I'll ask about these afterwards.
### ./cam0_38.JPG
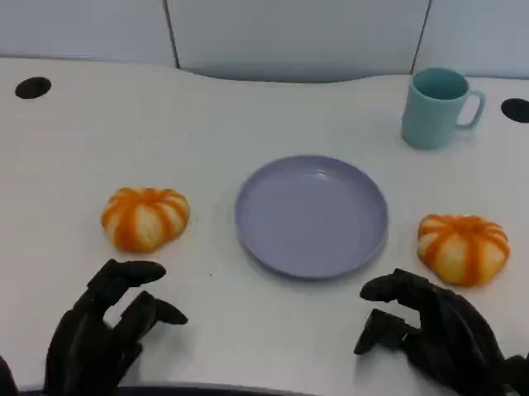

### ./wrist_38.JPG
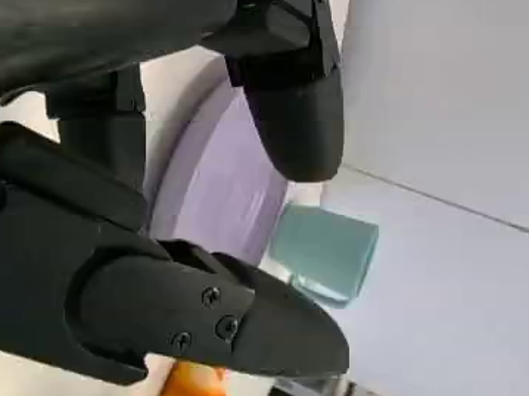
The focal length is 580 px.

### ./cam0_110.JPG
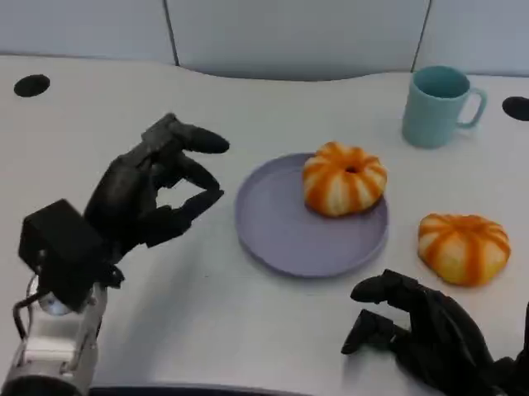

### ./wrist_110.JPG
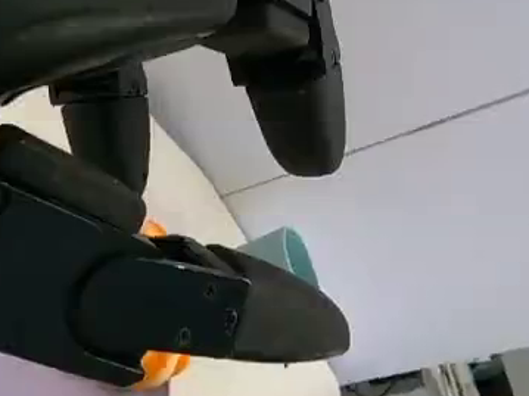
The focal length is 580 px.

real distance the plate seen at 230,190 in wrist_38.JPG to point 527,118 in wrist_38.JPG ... 34.3 cm
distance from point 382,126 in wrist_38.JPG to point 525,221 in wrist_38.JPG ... 18.9 cm
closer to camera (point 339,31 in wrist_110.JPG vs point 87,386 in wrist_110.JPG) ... point 87,386 in wrist_110.JPG
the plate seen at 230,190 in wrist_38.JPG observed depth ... 42.9 cm
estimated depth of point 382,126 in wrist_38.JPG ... 68.4 cm
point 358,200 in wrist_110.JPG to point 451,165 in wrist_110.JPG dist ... 10.7 cm
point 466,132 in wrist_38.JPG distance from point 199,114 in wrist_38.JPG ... 39.8 cm
